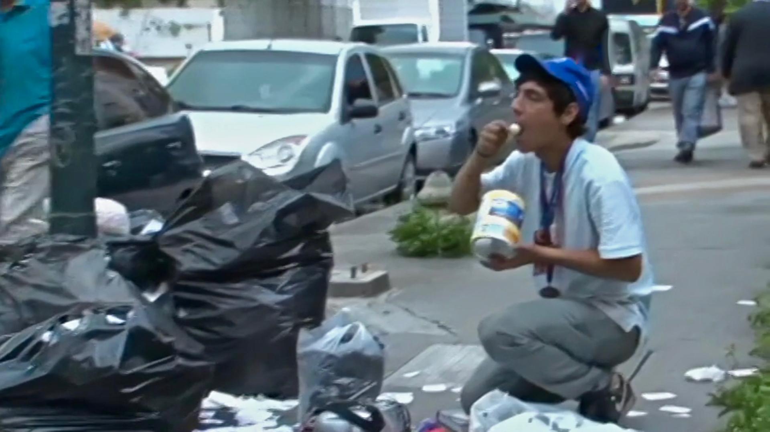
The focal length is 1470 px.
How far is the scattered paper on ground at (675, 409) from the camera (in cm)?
562.9
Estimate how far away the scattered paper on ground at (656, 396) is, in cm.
582.4
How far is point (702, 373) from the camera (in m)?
6.109
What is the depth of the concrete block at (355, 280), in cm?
812.5
